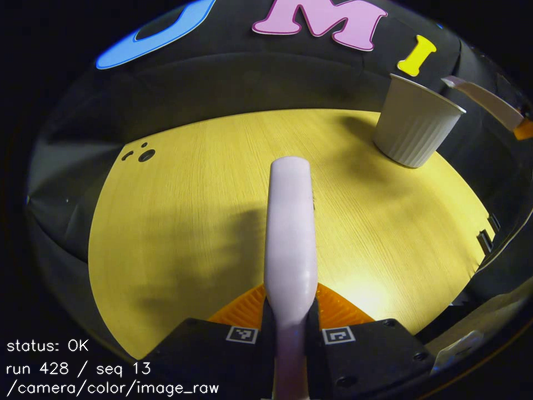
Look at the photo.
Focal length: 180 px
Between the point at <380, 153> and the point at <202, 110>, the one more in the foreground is the point at <380, 153>.
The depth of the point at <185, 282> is twenty-one centimetres.
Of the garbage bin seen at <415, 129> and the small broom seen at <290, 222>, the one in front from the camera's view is the small broom.
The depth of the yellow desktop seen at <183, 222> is twenty-seven centimetres.
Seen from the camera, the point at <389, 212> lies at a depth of twenty-seven centimetres.
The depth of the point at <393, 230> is twenty-four centimetres.
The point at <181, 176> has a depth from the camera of thirty-four centimetres.
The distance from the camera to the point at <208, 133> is forty-four centimetres.
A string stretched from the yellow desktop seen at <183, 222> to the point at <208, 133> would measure twenty-nine centimetres.
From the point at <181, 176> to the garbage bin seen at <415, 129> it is fifty-two centimetres.
